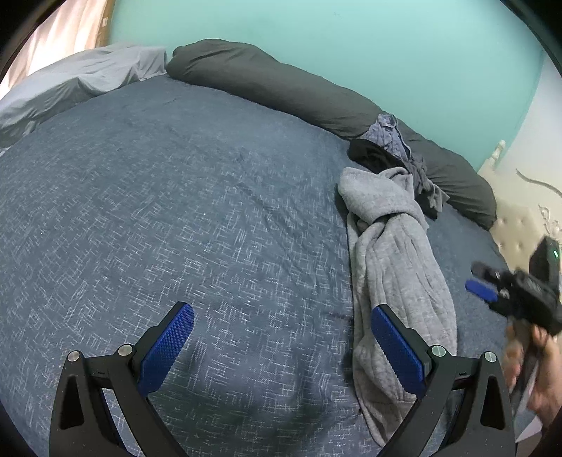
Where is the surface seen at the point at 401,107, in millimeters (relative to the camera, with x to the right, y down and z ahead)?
(621, -680, 835)

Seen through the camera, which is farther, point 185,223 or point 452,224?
point 452,224

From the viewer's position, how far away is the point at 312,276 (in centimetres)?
27.1

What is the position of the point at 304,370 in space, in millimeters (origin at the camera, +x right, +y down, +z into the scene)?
(25, 135, 193)

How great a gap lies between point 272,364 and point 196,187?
10.02 inches

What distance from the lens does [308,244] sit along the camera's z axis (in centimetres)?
30.5

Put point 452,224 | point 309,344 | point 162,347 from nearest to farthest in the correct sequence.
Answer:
1. point 162,347
2. point 309,344
3. point 452,224

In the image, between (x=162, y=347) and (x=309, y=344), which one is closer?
(x=162, y=347)

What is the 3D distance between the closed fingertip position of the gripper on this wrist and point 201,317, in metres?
0.10

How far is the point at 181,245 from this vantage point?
0.23m

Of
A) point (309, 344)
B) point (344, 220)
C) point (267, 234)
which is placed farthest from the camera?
point (344, 220)

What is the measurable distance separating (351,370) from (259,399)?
0.11 metres

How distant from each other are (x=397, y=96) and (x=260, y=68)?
69.8cm

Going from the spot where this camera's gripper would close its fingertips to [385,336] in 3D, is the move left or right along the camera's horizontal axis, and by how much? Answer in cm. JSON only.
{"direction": "right", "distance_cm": 4.9}

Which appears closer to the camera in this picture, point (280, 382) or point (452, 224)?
point (280, 382)

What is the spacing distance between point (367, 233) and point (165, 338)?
29.8 cm

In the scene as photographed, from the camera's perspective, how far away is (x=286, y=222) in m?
0.32

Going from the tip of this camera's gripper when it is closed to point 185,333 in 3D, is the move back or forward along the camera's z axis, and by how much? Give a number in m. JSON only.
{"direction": "back", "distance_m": 0.030}

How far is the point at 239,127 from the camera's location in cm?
49.5

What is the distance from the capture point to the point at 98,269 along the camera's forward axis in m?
0.17

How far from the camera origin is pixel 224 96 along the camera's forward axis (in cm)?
63.2

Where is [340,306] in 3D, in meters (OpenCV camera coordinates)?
(0.075, 0.084, 0.258)

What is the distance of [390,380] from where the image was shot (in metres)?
0.16

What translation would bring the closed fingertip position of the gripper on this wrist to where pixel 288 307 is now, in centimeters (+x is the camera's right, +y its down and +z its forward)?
(0.9, 4.0, 10.1)

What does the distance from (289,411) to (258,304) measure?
11.7 cm

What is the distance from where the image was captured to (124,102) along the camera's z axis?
0.42m

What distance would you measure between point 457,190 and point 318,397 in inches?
41.36
